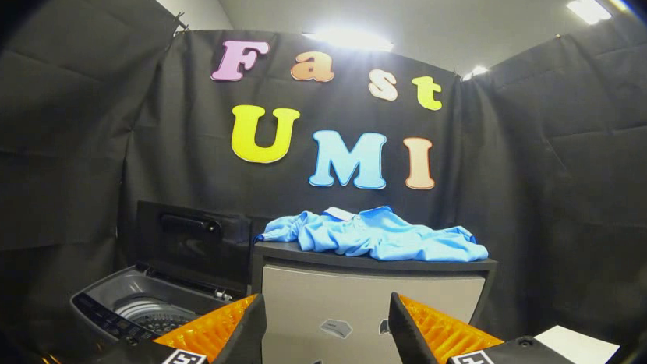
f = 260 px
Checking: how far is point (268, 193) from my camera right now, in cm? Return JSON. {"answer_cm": 111.0}
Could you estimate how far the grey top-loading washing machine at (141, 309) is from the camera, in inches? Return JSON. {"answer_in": 20.4}
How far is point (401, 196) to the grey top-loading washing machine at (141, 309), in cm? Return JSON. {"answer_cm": 116.9}
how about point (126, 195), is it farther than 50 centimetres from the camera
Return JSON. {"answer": true}
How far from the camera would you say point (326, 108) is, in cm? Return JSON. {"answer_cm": 121.0}
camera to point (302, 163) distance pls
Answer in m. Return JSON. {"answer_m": 1.160}
